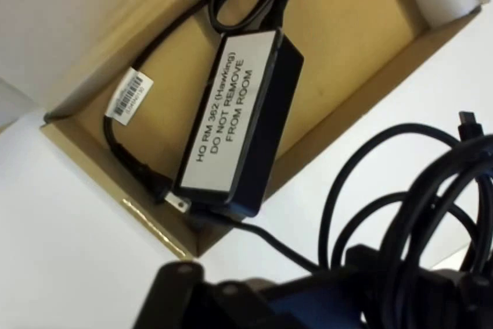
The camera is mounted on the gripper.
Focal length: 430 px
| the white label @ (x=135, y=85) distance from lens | 31.2 cm |
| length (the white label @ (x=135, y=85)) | 3.9 cm |
